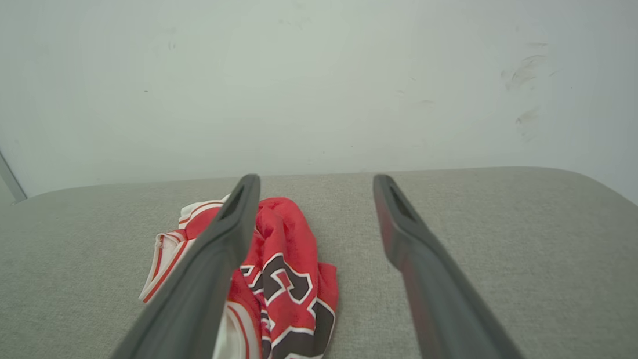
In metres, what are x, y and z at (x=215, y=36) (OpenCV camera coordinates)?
(-0.226, -0.313, 0.596)

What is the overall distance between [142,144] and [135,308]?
0.60 m

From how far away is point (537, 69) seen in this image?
1.783 ft

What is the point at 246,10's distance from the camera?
1.856 feet

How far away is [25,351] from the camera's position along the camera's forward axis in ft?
0.79

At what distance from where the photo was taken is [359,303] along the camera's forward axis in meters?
0.25

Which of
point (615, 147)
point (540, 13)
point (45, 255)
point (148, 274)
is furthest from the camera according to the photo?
point (615, 147)

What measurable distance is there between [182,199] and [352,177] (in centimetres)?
28.3

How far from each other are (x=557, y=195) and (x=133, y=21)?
2.806ft

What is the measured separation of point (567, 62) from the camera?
1.742ft

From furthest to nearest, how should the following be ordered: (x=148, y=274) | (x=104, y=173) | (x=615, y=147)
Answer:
(x=104, y=173), (x=615, y=147), (x=148, y=274)

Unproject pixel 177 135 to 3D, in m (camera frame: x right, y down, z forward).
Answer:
(-0.365, -0.114, 0.716)

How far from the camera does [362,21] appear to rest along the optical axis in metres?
0.55

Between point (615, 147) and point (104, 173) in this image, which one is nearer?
point (615, 147)

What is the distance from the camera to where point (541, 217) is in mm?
326

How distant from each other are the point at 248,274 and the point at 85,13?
30.42 inches

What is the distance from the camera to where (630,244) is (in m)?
0.28

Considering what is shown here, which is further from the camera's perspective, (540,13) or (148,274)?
(540,13)

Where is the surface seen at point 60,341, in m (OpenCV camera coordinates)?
(-0.234, 0.147, 0.245)

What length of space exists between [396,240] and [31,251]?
51.5cm

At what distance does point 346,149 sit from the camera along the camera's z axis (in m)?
0.67

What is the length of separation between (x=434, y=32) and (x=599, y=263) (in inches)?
18.20
